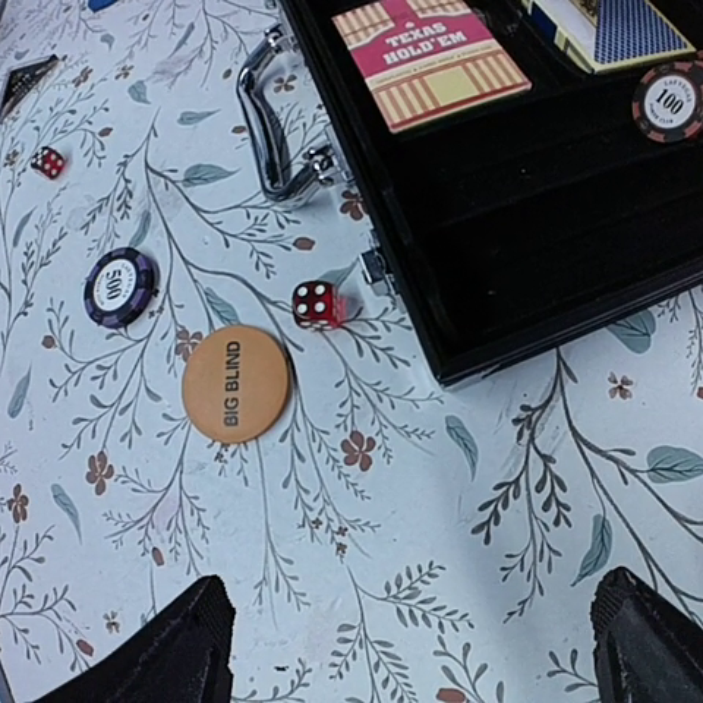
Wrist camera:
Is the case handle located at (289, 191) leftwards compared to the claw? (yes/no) Yes
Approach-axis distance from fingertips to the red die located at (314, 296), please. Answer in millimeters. 114
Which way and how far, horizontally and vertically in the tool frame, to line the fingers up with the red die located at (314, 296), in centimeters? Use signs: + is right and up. -3.6, 2.6
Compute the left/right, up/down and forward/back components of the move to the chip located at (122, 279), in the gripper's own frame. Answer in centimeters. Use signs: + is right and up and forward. -13.5, 2.8, 14.1
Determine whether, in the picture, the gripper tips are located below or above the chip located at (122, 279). Below
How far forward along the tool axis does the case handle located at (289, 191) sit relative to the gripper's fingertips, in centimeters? 14.5
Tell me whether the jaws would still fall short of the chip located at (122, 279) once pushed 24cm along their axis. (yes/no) No
